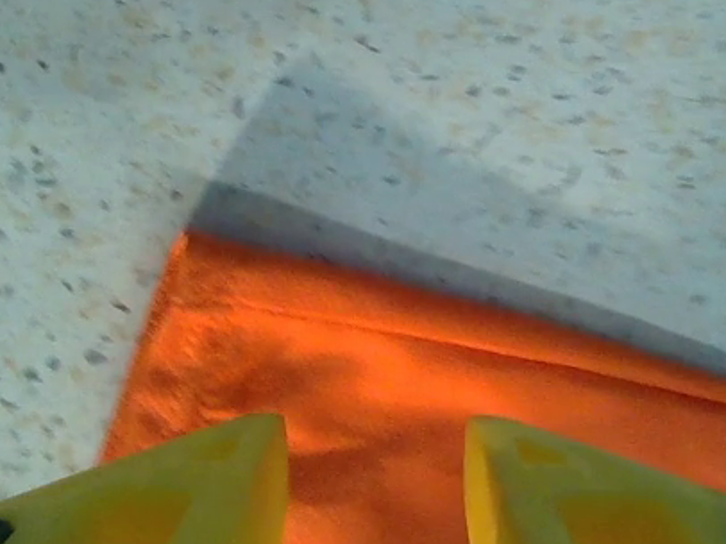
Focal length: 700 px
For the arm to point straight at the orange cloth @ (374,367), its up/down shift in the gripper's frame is 3 centimeters down.
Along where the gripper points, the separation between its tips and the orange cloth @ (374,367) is 5 centimeters.
